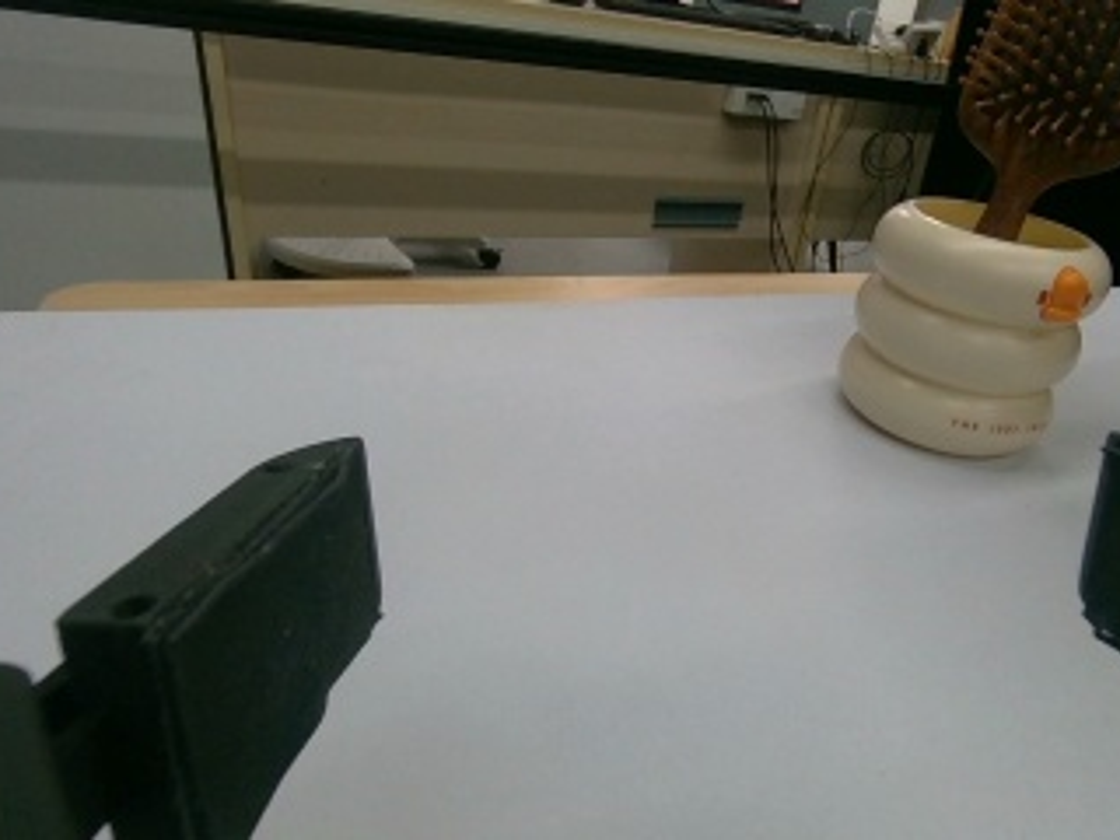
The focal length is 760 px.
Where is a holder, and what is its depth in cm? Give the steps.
Pixel: (967, 327)
Edge pixels: (860, 295), (1074, 360)
Size in the image = √((1074 - 860)² + (360 - 295)²) = 224 px
Physical size ≈ 9.6 cm
Depth = focal length · physical size / size in the image = 760 · 9.6 / 224 = 32.6 cm
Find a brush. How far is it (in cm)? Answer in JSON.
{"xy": [1076, 82], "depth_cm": 31.7}
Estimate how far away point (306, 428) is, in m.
0.30
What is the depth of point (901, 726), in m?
0.21
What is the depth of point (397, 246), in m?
1.98
